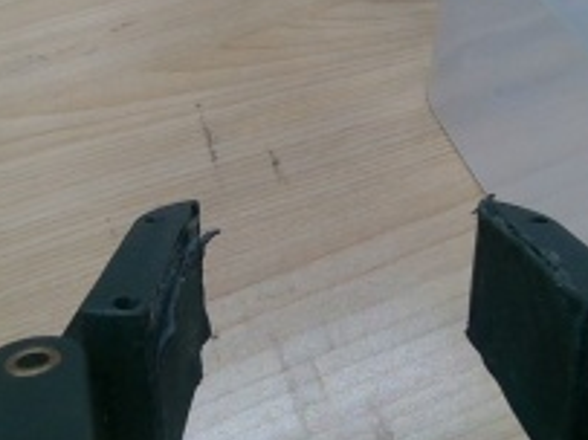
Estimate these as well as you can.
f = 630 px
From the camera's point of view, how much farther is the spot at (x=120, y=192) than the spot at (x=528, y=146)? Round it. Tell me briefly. I'd say 5 cm.
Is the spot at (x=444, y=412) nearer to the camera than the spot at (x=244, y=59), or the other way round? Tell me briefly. Should be the spot at (x=444, y=412).
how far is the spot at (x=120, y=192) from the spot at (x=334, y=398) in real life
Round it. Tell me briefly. approx 11 cm
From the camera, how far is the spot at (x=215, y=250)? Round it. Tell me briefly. Roughly 22 cm from the viewpoint.
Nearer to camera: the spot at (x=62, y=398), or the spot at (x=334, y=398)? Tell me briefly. The spot at (x=62, y=398) is nearer the lens.
